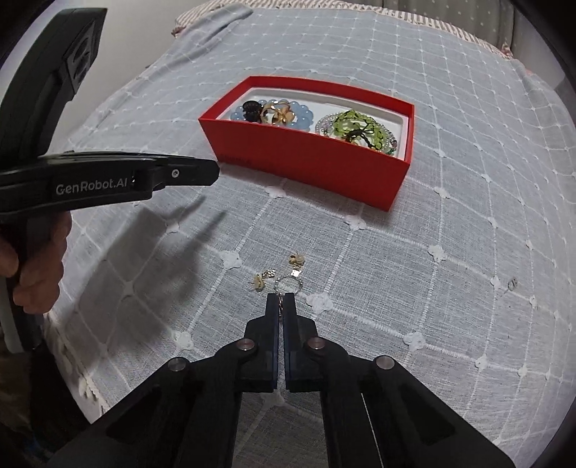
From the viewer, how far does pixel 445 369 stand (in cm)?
10.3

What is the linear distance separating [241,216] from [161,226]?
78mm

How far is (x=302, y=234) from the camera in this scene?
168 mm

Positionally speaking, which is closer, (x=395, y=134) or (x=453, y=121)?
(x=395, y=134)

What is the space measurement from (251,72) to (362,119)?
0.316 m

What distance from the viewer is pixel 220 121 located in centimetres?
16.3

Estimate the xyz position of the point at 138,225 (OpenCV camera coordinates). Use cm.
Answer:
(-14.4, -1.8, 18.8)

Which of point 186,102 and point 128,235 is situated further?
point 186,102

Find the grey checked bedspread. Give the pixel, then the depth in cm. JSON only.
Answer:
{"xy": [450, 252], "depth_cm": 14.3}

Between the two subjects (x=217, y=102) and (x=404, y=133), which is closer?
(x=404, y=133)

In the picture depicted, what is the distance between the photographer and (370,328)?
128 mm

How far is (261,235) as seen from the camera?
17.0cm

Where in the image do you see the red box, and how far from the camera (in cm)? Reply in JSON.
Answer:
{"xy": [310, 162], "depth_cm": 16.5}

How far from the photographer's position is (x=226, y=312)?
145 mm

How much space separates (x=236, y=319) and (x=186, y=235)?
84mm

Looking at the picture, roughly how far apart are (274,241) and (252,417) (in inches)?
5.03

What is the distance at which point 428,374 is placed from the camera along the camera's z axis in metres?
0.104

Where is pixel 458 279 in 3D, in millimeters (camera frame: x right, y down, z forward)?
(139, 28, 131)

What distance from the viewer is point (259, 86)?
204 mm
